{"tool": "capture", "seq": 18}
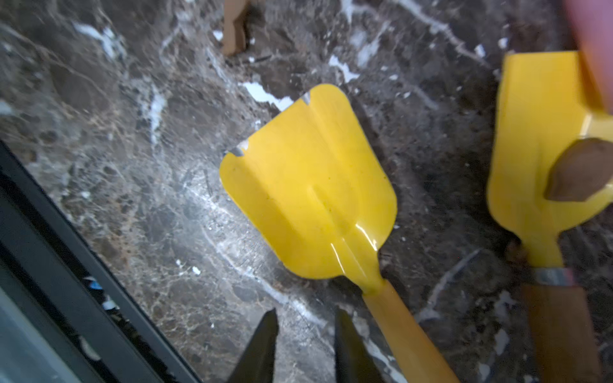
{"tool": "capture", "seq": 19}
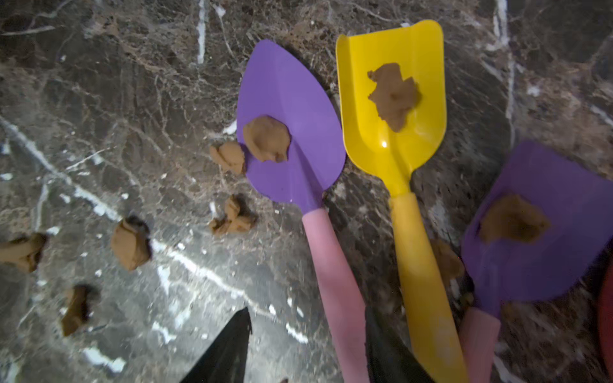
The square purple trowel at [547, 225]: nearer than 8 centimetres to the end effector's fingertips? no
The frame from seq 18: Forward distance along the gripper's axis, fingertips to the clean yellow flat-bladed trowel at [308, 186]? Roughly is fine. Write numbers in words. four centimetres
